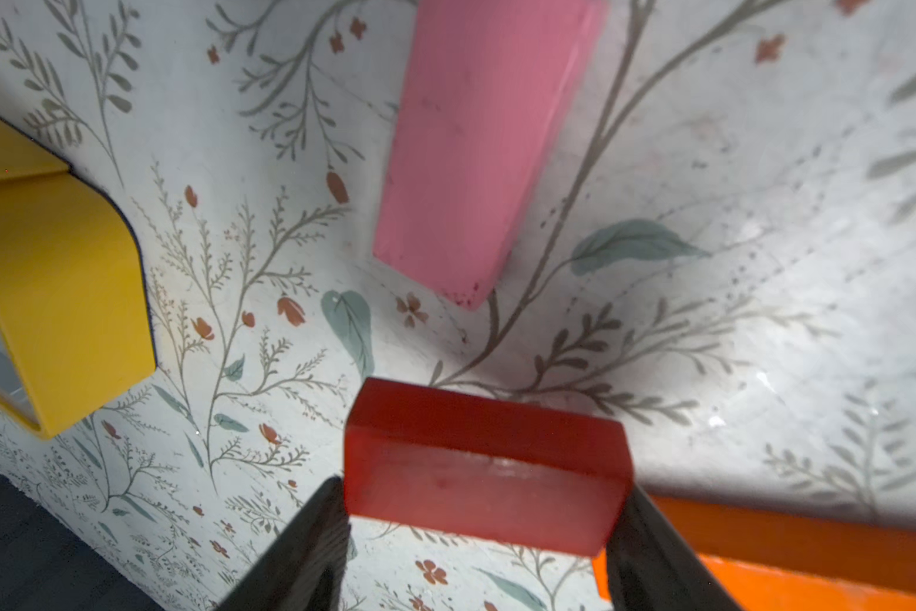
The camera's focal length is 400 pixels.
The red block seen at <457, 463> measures 29 mm across.
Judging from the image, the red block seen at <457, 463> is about 59 mm long.
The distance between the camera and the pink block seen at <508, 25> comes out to 64 mm.
